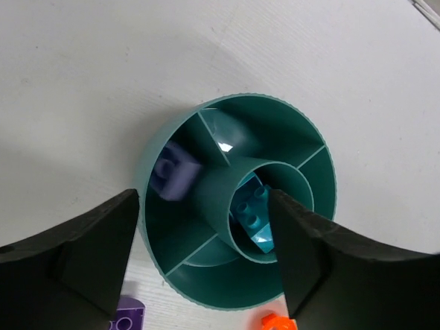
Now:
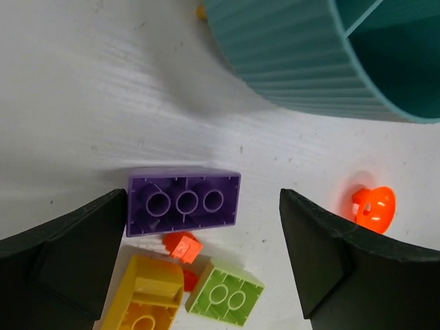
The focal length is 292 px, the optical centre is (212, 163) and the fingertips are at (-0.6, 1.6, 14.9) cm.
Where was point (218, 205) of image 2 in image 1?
[129, 327]
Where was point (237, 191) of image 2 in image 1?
[142, 318]
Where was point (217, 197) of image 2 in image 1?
[129, 321]
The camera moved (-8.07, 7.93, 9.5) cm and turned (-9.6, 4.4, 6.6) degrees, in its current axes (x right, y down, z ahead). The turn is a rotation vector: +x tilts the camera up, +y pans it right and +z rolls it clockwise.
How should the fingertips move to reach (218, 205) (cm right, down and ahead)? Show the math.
Match in image 1: (129, 327)
Lens distortion: small
Corrected for the turn = (129, 327) rotated by (9.6, -4.4, -6.6) degrees = (127, 279)
Shift in x = 127 - 218 = -91 px
Pixels from centre = 127 - 212 = -85 px
Depth = (focal length × move right - pixels from centre × move ahead) / shift = (292 × (-8.07) - (-85) × 9.5) / (-91) = (-2356.44 - (-807.5)) / (-91) = -1548.94 / (-91) = 17.0 cm
Right of the camera = (x - centre x) × depth / focal length = (218 - 212) × 17.0 / 292 = 0.3 cm
Down from the camera = (y - centre y) × depth / focal length = (205 - 163) × 17.0 / 292 = 2.4 cm
From the fingertips = (right, down, depth) - fingertips = (0.3, 2.4, 17.0) - (-0.6, 1.6, 14.9) = (0.9, 0.8, 2.1) cm
Between the fingers? no
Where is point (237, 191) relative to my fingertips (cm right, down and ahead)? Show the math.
Match in image 1: (142, 318)
Lens distortion: small
Corrected for the turn = (142, 318) rotated by (9.6, -4.4, -6.6) degrees = (139, 270)
Shift in x = 139 - 237 = -98 px
Pixels from centre = 139 - 212 = -73 px
Depth = (focal length × move right - pixels from centre × move ahead) / shift = (292 × (-8.07) - (-73) × 9.5) / (-98) = (-2356.44 - (-693.5)) / (-98) = -1662.94 / (-98) = 17.0 cm
Right of the camera = (x - centre x) × depth / focal length = (237 - 212) × 17.0 / 292 = 1.5 cm
Down from the camera = (y - centre y) × depth / focal length = (191 - 163) × 17.0 / 292 = 1.6 cm
From the fingertips = (right, down, depth) - fingertips = (1.5, 1.6, 17.0) - (-0.6, 1.6, 14.9) = (2.1, 0.0, 2.1) cm
Between the fingers? maybe
